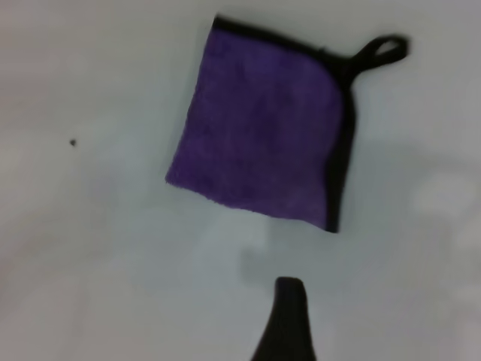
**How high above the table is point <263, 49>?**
0.6 in

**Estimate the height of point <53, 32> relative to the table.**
0.0 in

